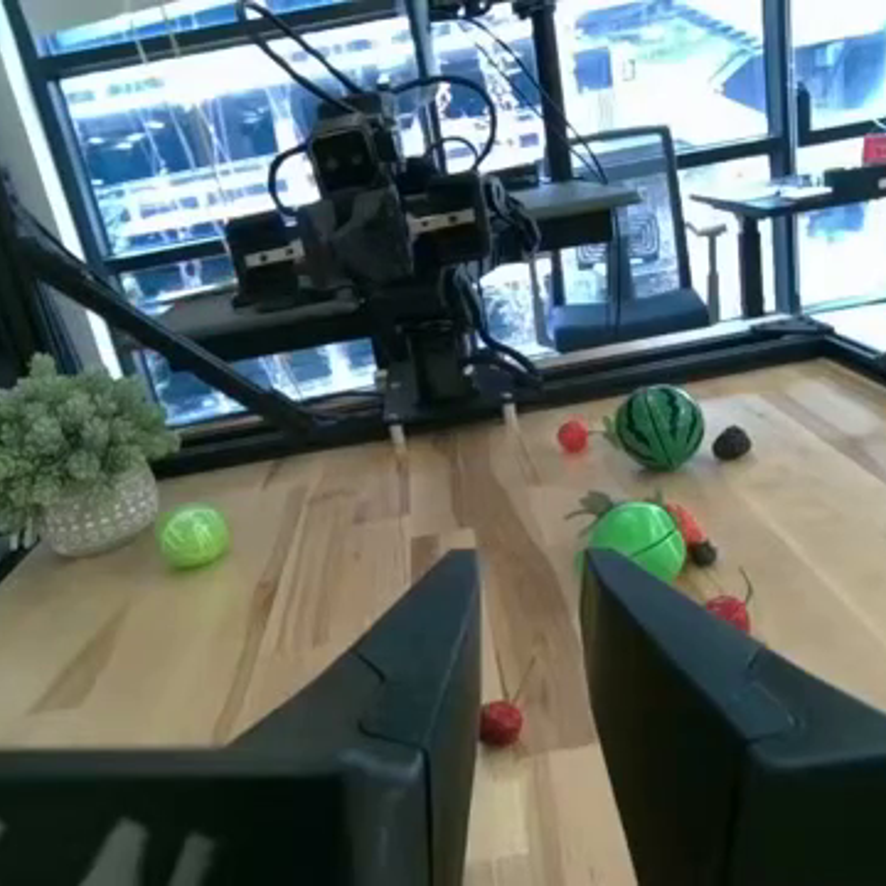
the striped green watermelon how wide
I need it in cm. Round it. 6
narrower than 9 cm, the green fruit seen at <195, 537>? yes
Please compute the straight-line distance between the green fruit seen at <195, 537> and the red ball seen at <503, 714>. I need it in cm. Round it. 30
